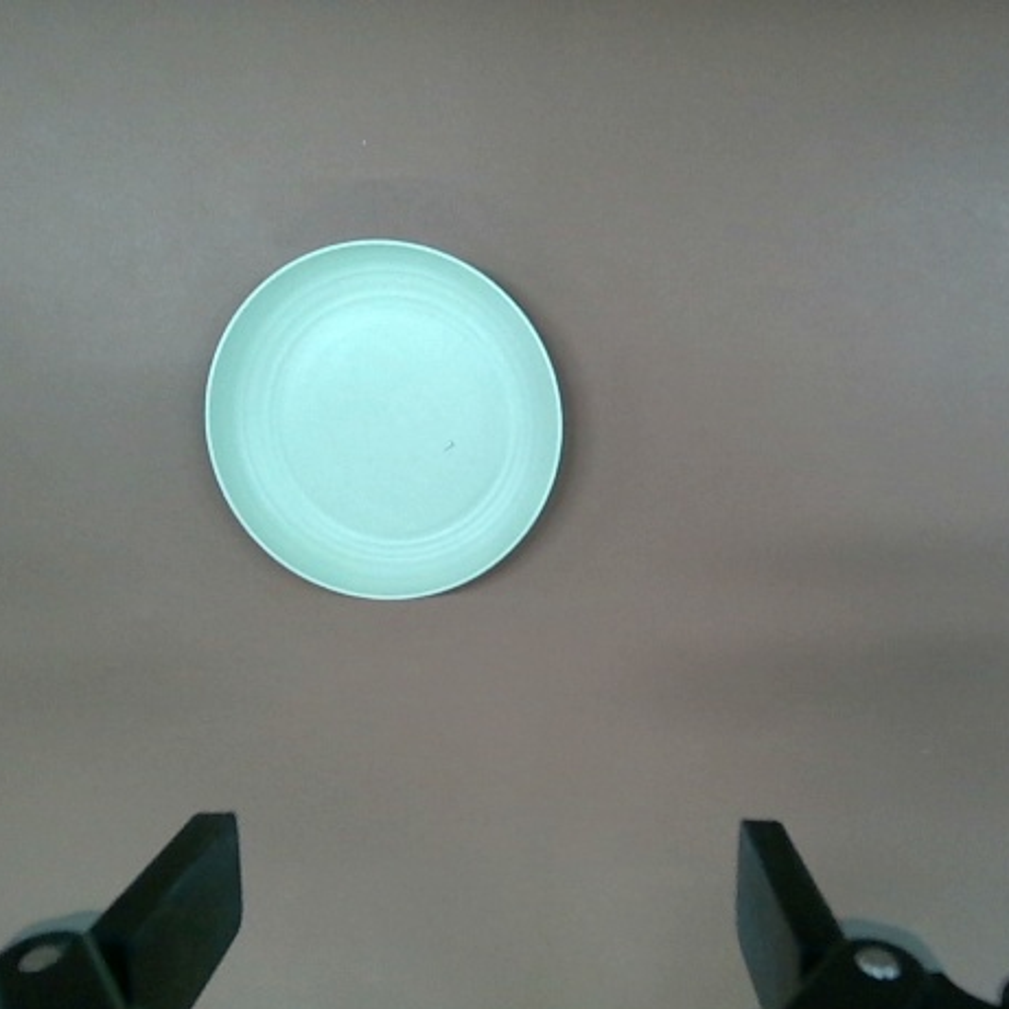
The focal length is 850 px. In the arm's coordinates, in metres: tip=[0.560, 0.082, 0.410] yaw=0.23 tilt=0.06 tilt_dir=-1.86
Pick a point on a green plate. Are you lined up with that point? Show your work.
Green plate: pixel (384, 403)
Going straight down, the gripper lands at: (547, 517)
Error right in the image ≈ -0.105 m
Error up in the image ≈ 0.076 m
Image right, in the arm's axes = (cos(yaw), sin(yaw)) = (cos(0.23), sin(0.23)) = (0.974, 0.228)
Image up, in the arm's axes = (-sin(yaw), cos(yaw)) = (-0.228, 0.974)
Move = error right × image right + error up × image up = -0.105 × (0.974, 0.228) + 0.076 × (-0.228, 0.974) = (-0.120, 0.050) m
New position = tip + move = (0.560, 0.082) + (-0.120, 0.050) = (0.440, 0.132) m
Distance to move = √((-0.120)² + 0.050²) = 0.130 m
Lined up (within 0.02 m)? 0.130 ≥ 0.02, so no
